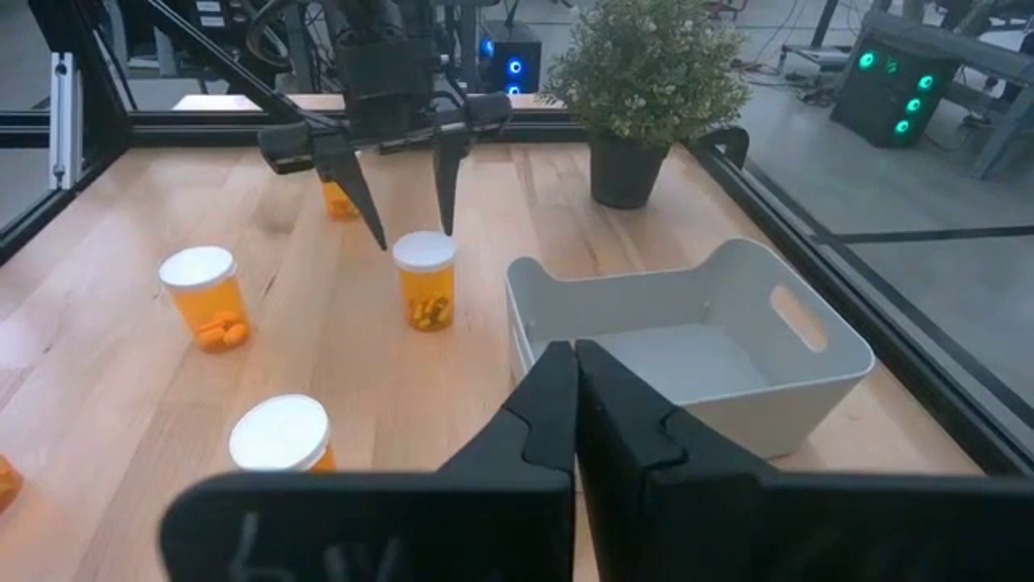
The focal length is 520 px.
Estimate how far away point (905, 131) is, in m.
3.44
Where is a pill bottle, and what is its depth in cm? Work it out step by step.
Location: (425, 249)
Endpoints: (424, 231), (424, 330)
Size in pixels = 330 - 231 = 99 px
Real size ≈ 7.5 cm
Depth = focal length × real size / size in pixels = 520 × 7.5 / 99 = 39.4 cm
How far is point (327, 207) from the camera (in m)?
0.52
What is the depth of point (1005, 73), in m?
3.03
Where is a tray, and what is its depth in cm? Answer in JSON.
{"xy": [690, 324], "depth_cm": 42.0}
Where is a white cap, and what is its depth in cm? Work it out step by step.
Location: (281, 434)
Endpoints: (231, 432), (328, 432)
Size in pixels = 328 - 231 = 97 px
Real size ≈ 4.7 cm
Depth = focal length × real size / size in pixels = 520 × 4.7 / 97 = 25.2 cm
